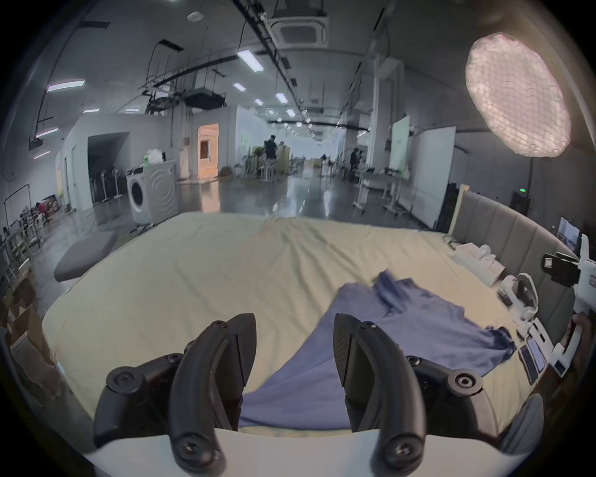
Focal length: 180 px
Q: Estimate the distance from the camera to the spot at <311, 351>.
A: The depth is 1.0 feet.
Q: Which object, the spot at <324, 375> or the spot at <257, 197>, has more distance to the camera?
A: The spot at <257, 197> is the more distant one.
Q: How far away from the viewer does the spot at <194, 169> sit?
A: The depth is 20.6 feet.
